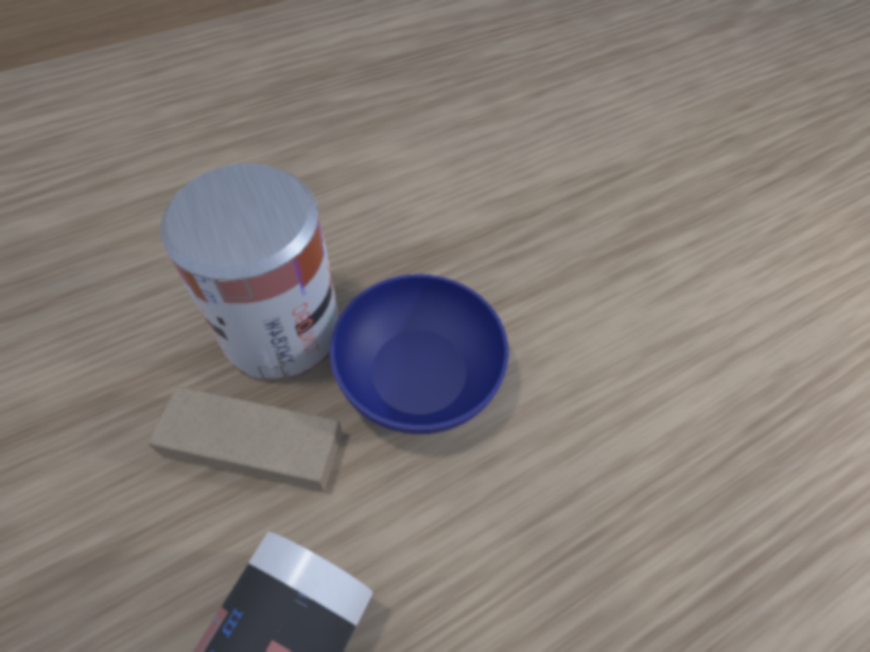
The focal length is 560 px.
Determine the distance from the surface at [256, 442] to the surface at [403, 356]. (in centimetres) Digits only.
10.0
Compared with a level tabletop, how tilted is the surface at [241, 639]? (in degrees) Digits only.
15
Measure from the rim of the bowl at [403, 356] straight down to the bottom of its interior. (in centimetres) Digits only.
3.1
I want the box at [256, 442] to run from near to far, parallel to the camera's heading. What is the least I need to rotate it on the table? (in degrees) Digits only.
82
